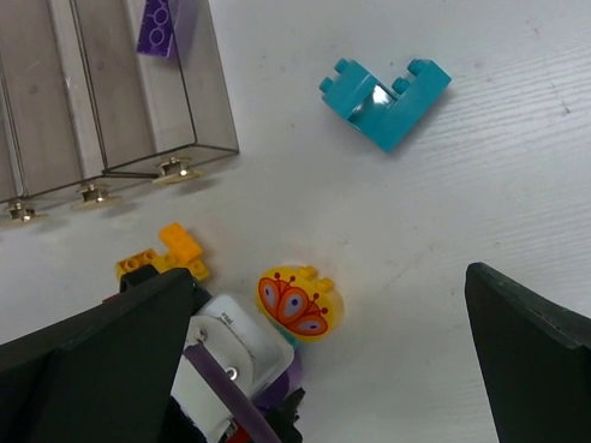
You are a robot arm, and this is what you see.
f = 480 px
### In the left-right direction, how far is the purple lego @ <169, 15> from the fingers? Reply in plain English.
Roughly 12.8 cm left.

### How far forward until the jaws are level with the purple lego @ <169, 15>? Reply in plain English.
That'd be 26.9 cm.

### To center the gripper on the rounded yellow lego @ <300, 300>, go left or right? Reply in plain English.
Hmm, left.

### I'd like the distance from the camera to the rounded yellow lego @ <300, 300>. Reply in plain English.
About 33.4 cm from the camera.

